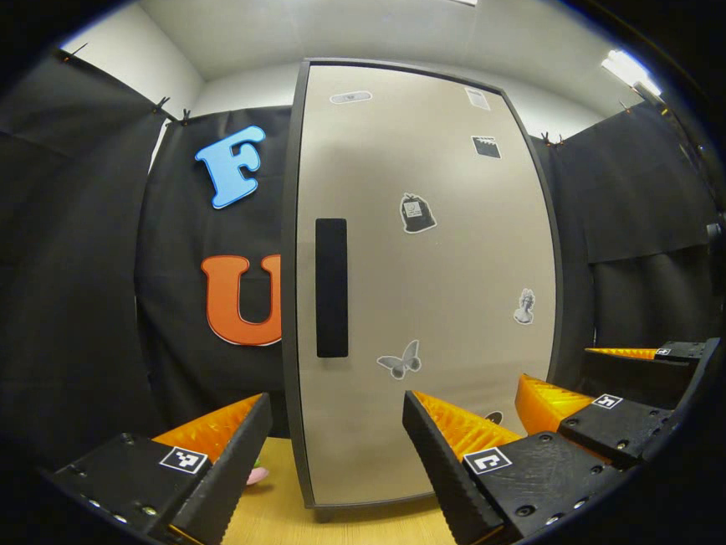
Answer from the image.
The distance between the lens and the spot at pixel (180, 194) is 0.725 m.
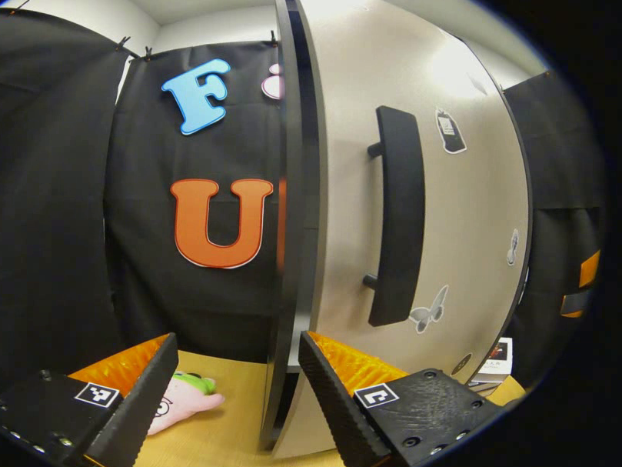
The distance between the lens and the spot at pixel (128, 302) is 0.657 m.
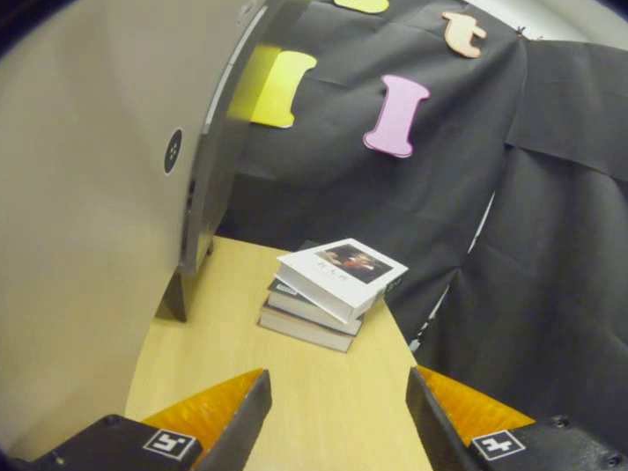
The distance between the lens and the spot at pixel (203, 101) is 0.242 m.
